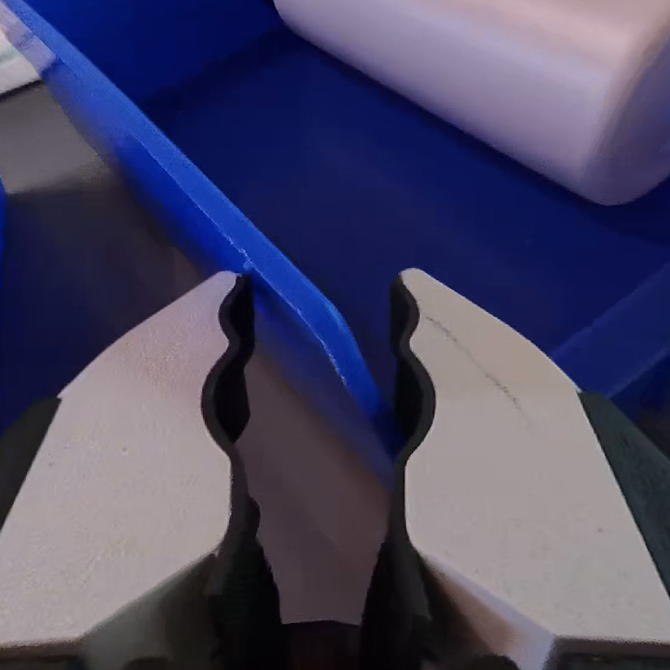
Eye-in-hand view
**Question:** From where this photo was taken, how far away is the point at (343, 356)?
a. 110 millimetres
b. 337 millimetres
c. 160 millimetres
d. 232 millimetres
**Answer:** a

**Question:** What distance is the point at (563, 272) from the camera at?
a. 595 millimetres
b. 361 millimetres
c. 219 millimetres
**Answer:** c

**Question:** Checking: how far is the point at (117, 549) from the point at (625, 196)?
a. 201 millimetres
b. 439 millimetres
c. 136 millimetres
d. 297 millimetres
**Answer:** a

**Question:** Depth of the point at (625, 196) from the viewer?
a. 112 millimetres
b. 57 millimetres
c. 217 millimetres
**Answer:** c

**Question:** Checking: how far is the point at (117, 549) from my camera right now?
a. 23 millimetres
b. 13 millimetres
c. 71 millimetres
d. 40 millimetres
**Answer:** c

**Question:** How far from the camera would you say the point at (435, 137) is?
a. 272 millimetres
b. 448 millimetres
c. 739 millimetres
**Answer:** a

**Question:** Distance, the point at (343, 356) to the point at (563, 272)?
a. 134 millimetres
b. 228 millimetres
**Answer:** a

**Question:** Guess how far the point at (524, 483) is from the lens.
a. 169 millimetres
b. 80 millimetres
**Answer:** b

